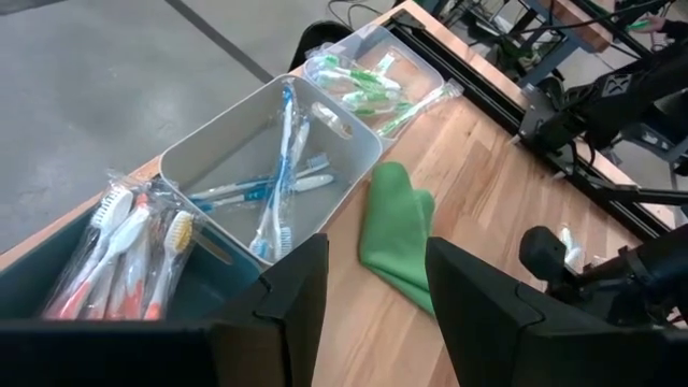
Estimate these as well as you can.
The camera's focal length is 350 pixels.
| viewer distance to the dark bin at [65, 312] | 211 mm. |
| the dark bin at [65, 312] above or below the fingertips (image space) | Below. |
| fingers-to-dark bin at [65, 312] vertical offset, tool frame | Down by 83 mm. |
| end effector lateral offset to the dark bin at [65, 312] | Left by 183 mm. |
